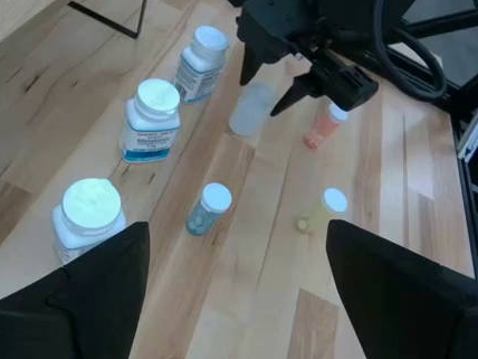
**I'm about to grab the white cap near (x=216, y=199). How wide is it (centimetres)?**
2.6 cm.

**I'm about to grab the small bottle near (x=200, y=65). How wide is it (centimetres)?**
4.8 cm.

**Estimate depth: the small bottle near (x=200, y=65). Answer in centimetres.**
40.2 cm.

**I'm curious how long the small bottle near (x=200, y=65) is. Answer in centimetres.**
9.1 cm.

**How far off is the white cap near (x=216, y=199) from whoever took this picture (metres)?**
0.313 m.

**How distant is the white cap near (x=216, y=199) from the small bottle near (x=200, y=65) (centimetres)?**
16.9 cm.

